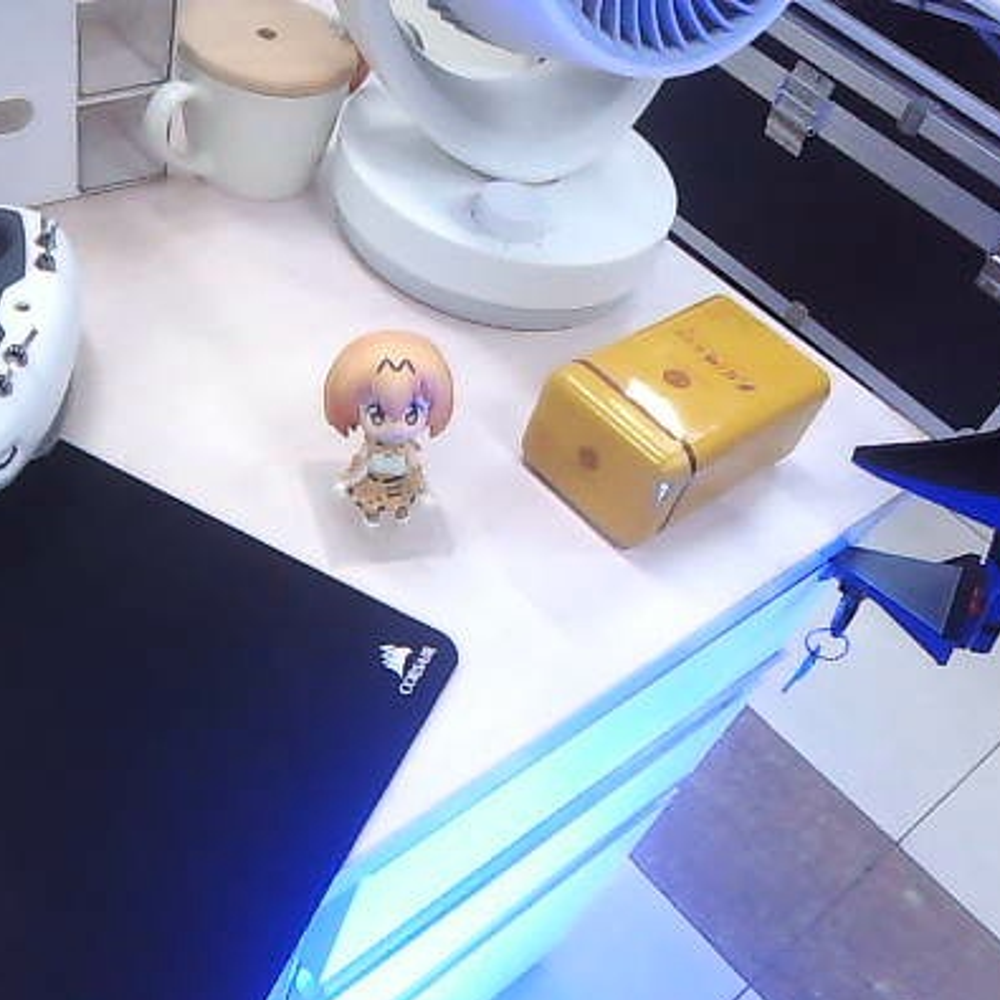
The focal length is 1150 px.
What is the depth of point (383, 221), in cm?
63.9
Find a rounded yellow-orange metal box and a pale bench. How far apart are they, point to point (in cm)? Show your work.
Rounded yellow-orange metal box: pixel (674, 413), depth ≈ 54.2 cm
Pale bench: pixel (224, 355), depth ≈ 60.2 cm
Difference in the image plane ≈ 22.4 cm
Depth difference = 60.2 − 54.2 = 6.0 cm
Straight-line distance = √(difference in the image plane² + depth difference²) = √(22.4² + 6.0²) = 23.2 cm
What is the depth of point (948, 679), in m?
1.577
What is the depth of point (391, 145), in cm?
65.5
